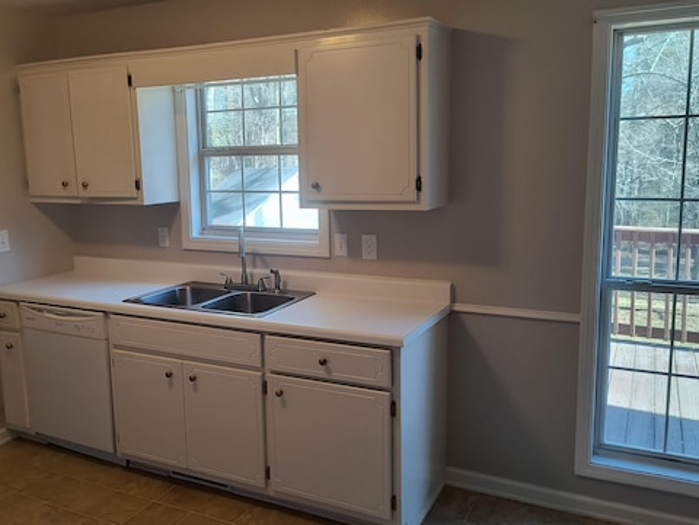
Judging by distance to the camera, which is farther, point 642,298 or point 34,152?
point 34,152

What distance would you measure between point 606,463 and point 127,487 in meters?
2.17

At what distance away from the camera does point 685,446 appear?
9.14 feet

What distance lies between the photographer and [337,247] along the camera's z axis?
3.20 meters

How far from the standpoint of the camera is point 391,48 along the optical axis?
2.61m

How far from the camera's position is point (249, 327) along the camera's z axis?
2.70 m

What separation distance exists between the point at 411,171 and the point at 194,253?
145 cm

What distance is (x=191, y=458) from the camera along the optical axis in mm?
2978

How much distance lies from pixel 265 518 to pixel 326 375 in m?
0.75

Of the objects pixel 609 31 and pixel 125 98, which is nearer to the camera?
pixel 609 31

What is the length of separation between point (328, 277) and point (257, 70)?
102 centimetres

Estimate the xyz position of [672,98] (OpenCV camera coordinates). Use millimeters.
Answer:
(1245, -633, 2587)

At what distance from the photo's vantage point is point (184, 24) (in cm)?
336

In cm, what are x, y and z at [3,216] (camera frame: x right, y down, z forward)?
(-189, -25, 351)

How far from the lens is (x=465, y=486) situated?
3071 millimetres

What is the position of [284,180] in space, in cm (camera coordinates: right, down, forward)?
(-34, -42, 337)

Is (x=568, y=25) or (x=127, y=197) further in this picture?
(x=127, y=197)

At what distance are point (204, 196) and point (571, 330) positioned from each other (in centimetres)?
201

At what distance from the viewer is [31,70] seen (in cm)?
345

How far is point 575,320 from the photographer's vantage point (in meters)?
2.77

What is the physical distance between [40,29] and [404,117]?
7.63 ft
